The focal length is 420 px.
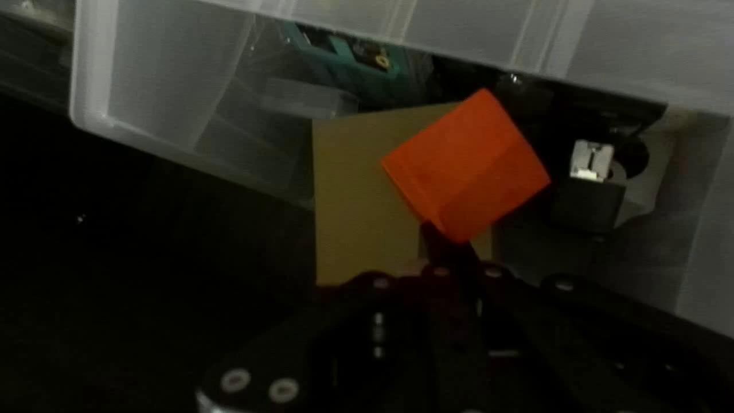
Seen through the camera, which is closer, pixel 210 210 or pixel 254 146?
pixel 254 146

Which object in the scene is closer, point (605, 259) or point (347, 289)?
point (347, 289)

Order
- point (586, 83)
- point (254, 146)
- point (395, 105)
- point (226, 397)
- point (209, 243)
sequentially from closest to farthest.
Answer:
point (226, 397) → point (586, 83) → point (395, 105) → point (254, 146) → point (209, 243)

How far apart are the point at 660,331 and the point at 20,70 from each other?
1.695ft

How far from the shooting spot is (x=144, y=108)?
21.0 cm

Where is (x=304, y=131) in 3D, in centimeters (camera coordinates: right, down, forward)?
(-5.2, -6.2, 34.5)

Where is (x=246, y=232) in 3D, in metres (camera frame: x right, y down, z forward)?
(-0.147, 0.032, 0.513)

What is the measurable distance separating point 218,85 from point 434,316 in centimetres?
20.5

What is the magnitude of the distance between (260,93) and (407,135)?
11.2cm

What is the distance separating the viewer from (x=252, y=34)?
0.253 m

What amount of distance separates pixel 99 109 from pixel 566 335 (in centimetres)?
20.7

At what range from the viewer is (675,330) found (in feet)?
0.330

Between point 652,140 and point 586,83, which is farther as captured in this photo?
point 652,140

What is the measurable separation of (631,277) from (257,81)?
9.84 inches

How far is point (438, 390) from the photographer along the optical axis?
0.074 metres

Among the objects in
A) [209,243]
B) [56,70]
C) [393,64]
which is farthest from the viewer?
[209,243]

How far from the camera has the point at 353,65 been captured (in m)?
0.241

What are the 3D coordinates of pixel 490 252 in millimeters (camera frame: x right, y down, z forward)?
(60, 23, 207)

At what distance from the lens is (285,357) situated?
90 mm

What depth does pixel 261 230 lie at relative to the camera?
507mm

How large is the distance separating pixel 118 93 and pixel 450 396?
19.8 centimetres

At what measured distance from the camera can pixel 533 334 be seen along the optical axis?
9.3cm

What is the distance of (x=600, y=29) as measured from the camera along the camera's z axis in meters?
0.112
